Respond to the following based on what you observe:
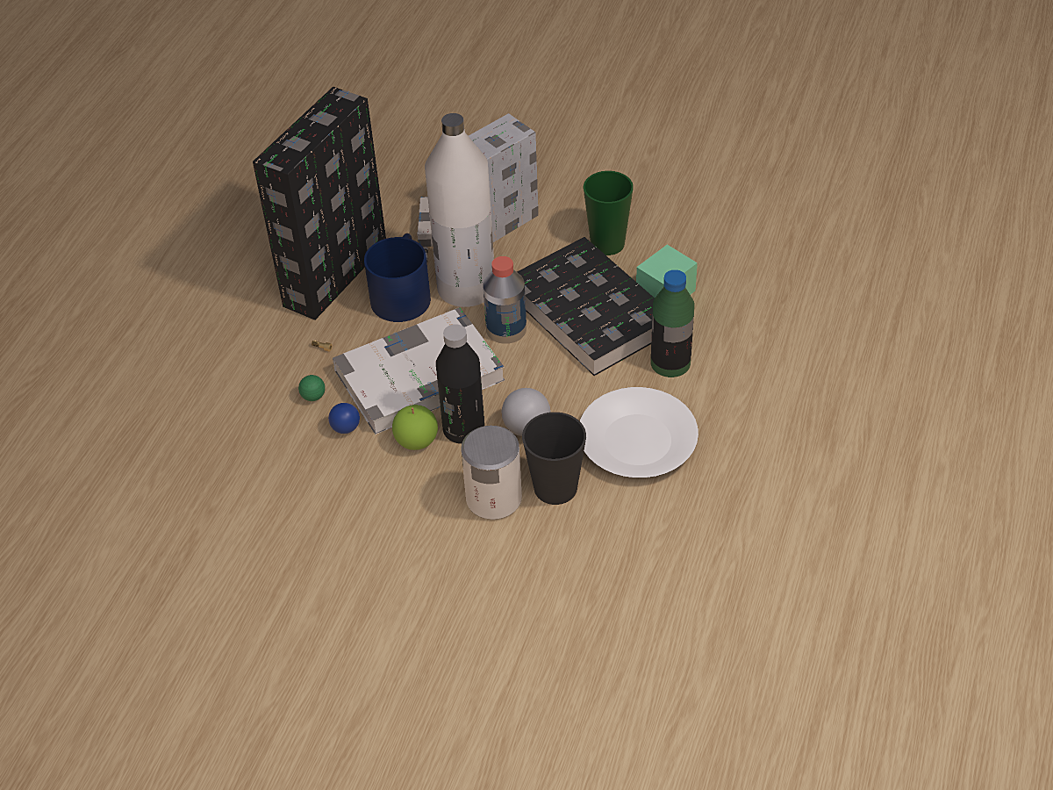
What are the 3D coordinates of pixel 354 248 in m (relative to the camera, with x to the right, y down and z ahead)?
(-0.256, -0.218, 2.304)

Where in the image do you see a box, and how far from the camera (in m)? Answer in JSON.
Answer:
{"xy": [510, 172], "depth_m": 2.311}

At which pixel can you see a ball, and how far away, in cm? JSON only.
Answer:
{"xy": [523, 408], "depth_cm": 206.6}

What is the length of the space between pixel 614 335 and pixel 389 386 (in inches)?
12.90

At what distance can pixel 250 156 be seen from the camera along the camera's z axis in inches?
100.06

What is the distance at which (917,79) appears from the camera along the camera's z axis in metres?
2.624

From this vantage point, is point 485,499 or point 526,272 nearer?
point 485,499

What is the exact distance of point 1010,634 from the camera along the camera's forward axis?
1.876 meters

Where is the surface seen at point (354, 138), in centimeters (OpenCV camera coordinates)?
(-24.5, -36.4, 218.8)

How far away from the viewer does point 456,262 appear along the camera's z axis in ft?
7.293

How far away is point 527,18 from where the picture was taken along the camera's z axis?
2.781 m

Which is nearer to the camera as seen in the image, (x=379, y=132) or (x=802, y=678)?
(x=802, y=678)

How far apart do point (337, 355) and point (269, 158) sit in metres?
0.293

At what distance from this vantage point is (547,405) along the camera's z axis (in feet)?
6.849

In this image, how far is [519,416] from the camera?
2067 mm

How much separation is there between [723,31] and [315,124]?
0.914 meters

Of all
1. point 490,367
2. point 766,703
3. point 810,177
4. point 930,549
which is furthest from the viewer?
point 810,177

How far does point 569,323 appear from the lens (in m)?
2.211

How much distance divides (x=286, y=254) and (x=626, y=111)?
697 mm
